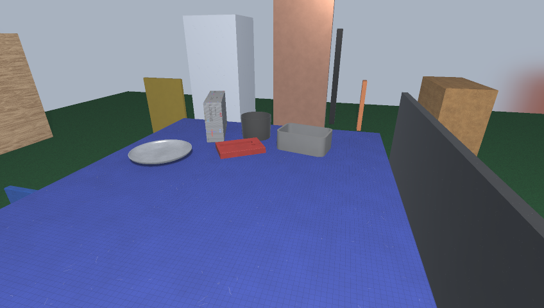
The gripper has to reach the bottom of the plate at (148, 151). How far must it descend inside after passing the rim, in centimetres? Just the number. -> 1.6
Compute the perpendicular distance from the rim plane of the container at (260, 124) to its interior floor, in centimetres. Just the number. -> 7.6
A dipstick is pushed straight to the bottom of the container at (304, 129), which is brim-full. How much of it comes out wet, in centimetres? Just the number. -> 5.5
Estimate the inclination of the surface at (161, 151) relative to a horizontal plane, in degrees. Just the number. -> 0
